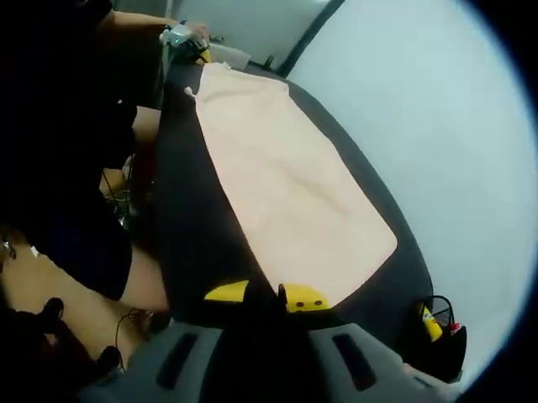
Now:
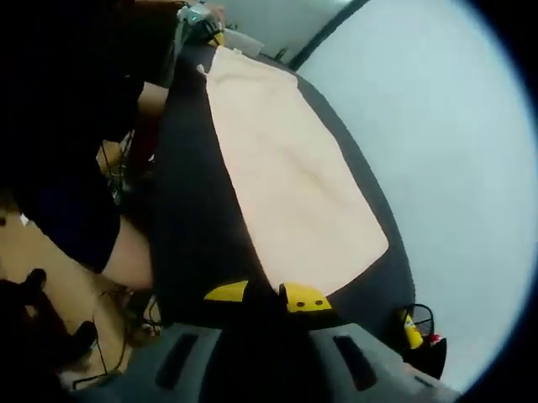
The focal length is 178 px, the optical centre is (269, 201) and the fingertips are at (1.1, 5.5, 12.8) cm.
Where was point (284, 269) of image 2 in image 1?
[286, 274]
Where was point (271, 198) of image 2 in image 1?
[270, 213]
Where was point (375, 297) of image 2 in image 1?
[391, 294]
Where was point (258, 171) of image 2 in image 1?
[255, 187]
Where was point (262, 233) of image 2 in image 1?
[261, 243]
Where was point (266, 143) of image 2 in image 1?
[261, 159]
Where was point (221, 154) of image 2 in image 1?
[215, 171]
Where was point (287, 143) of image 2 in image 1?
[281, 154]
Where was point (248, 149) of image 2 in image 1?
[243, 167]
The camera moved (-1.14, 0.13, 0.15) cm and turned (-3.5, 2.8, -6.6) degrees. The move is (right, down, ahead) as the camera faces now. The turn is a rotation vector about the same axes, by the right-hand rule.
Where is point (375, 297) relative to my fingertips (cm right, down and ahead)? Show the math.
Same point in image 1: (391, 294)
Lens distortion: too large to triangulate
Depth by eye ≈ 23.5 cm
Right of the camera ≈ 18.6 cm
Down from the camera ≈ 16.9 cm
From the fingertips = (right, down, depth) - fingertips = (18.6, 16.9, 23.5) - (1.1, 5.5, 12.8) = (17.5, 11.4, 10.7) cm
Between the fingers? no
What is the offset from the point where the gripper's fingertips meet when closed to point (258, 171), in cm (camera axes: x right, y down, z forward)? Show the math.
Same point in image 1: (255, 187)
Lens distortion: small
With the camera's turn undone = (255, 187) rotated by (3.5, -2.8, 6.6) degrees = (248, 174)
Shift in x = 248 - 258 = -10 px
Pixels from centre = 248 - 269 = -21 px
Depth = (focal length · move right - pixels from centre · move ahead) / shift = (178 · (-1.14) - (-21) · 0.15) / (-10) = (-202.92 - (-3.15)) / (-10) = -199.77 / (-10) = 20.0 cm
Right of the camera = (x - centre x) · depth / focal length = (258 - 269) · 20.0 / 178 = -1.2 cm
Down from the camera = (y - centre y) · depth / focal length = (171 - 201) · 20.0 / 178 = -3.4 cm
From the fingertips = (right, down, depth) - fingertips = (-1.2, -3.4, 20.0) - (1.1, 5.5, 12.8) = (-2.3, -8.9, 7.2) cm
Between the fingers? no
